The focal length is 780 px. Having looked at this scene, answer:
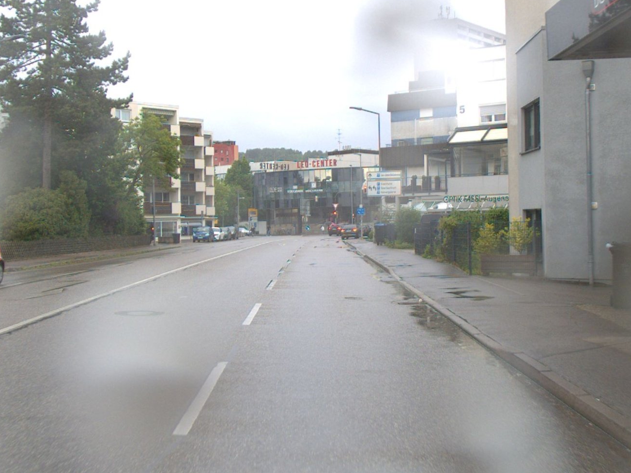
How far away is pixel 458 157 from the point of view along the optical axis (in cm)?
5331

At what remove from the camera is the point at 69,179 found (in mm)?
41944

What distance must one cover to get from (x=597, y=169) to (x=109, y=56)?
2955 centimetres

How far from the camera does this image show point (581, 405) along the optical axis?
6.49 metres

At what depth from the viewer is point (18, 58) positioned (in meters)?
43.3

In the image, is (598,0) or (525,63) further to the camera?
(525,63)

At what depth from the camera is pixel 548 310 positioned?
12307mm

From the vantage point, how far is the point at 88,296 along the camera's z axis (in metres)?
15.7

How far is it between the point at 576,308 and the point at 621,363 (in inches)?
209

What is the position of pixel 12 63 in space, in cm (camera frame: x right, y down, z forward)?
(-1701, -924, 4365)

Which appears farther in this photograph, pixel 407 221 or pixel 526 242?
pixel 407 221

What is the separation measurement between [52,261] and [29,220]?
6166 mm

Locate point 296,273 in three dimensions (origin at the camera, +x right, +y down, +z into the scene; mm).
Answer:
(-555, 1015, 22381)

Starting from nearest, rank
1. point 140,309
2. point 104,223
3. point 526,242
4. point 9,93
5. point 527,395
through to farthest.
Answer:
point 527,395, point 140,309, point 526,242, point 9,93, point 104,223

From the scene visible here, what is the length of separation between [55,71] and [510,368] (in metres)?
35.1

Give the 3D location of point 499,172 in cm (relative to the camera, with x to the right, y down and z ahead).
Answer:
(1225, -408, 5205)

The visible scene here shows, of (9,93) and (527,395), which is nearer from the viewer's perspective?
(527,395)

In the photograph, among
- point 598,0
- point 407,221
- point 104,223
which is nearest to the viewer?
point 598,0

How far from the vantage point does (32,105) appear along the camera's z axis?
41.6 metres

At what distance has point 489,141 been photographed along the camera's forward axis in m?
52.4

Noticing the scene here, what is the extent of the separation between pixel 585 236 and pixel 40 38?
102 feet

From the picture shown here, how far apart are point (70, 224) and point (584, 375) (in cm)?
3762

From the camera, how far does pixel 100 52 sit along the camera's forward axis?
41.5 m
